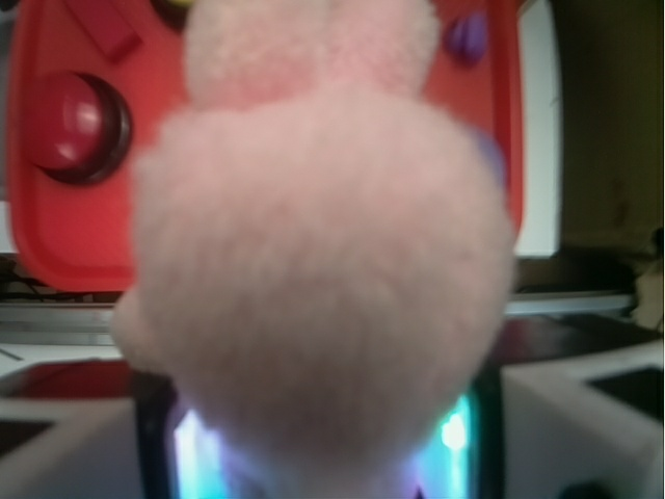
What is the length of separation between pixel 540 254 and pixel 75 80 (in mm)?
379

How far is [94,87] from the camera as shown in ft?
0.743

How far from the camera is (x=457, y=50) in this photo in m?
0.248

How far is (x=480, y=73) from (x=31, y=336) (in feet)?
1.339

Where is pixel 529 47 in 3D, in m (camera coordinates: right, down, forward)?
(0.172, -0.167, 0.258)

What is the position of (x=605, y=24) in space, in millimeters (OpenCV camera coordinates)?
(235, -187, 241)

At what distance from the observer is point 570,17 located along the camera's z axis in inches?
10.00

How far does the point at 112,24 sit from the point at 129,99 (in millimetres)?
55

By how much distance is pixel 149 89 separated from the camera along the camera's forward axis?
0.813 ft

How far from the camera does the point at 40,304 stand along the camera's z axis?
0.837 ft

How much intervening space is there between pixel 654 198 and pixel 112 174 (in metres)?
0.414

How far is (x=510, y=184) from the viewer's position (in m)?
0.250

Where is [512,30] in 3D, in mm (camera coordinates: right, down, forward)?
(149, -169, 241)

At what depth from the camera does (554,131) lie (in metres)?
0.266

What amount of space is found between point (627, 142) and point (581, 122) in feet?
0.127

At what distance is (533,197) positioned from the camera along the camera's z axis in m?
0.271

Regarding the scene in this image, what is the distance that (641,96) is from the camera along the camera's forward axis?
23.1cm

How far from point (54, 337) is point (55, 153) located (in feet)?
0.461
